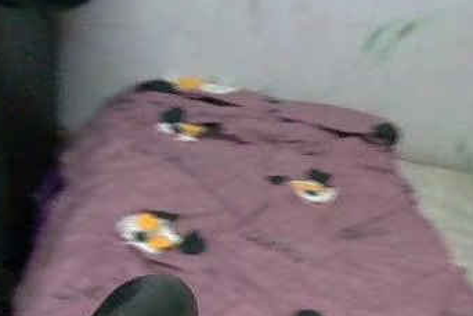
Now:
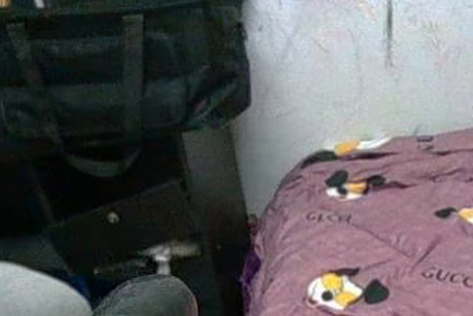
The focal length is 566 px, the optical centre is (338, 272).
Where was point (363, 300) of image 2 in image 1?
[178, 248]
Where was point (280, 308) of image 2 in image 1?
[83, 239]
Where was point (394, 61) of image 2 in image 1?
[258, 11]
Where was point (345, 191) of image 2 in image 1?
[178, 131]
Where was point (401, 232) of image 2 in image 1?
[231, 188]
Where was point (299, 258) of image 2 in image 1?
[115, 189]
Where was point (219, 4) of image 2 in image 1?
out of view
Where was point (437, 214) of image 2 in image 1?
[269, 178]
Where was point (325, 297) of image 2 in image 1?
[137, 237]
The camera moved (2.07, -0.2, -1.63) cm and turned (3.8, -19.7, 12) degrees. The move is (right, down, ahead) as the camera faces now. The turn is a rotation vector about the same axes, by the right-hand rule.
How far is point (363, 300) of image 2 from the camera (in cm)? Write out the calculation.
In image 1: (178, 248)
Lens distortion: small
With the camera's turn undone = (178, 248) rotated by (-3.8, 19.7, -12) degrees = (378, 298)
Parallax in x = 378 - 363 = 15 px
Pixels from centre = 378 - 338 = 40 px
Depth = (focal length * move right - pixels from centre * move ahead) / parallax = (566 * 2.07 - 40 * (-1.63)) / 15 = (1171.62 - (-65.2)) / 15 = 1236.82 / 15 = 82.5 cm
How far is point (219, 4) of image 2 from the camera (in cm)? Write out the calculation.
In image 1: out of view, so can't triangulate
Depth: about 93.9 cm
